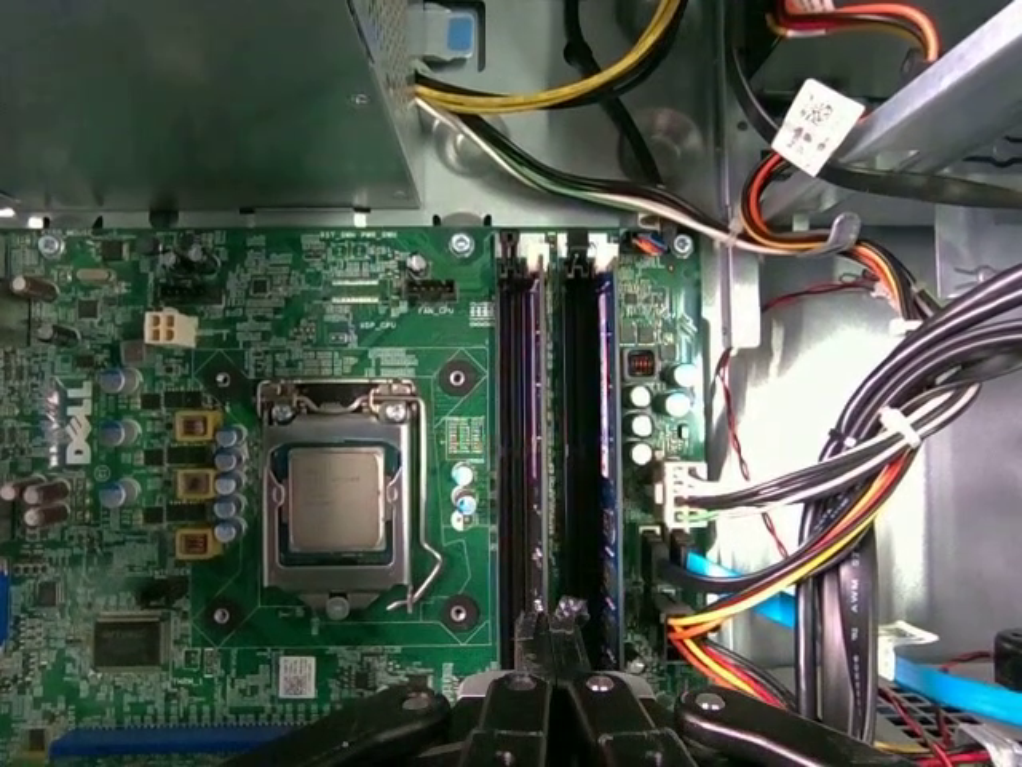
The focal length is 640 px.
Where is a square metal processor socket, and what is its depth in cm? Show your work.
Location: (336, 483)
Opposite edges: (336, 448), (336, 552)
Apparent span = 552 - 448 = 104 px
Real span ≈ 3.2 cm
Distance = focal length × real span / apparent span = 640 × 3.2 / 104 = 19.7 cm
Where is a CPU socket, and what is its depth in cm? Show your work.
Location: (342, 440)
Opposite edges: (340, 379), (340, 596)
Apparent span = 596 - 379 = 217 px
Real span ≈ 6.8 cm
Distance = focal length × real span / apparent span = 640 × 6.8 / 217 = 20.1 cm
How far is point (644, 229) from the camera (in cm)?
20.4
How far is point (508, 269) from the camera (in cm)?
20.4
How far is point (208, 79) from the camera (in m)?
0.131
